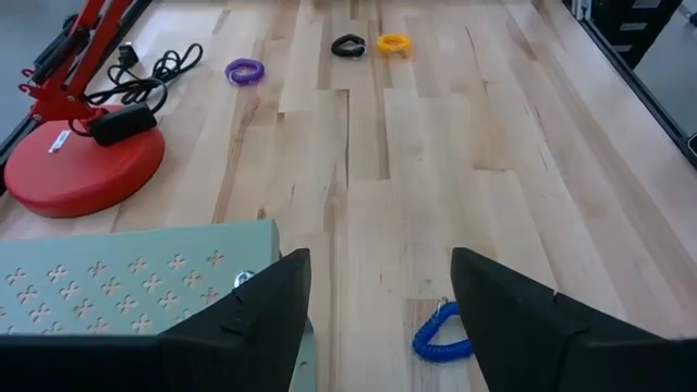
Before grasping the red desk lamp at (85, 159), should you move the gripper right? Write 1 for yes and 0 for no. 0
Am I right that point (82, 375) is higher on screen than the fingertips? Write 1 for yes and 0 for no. 0
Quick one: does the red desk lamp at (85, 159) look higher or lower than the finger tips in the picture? higher
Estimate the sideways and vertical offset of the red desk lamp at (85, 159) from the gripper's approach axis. 283 millimeters to the left; 28 millimeters down
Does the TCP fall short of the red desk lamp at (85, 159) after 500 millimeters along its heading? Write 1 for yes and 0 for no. 0
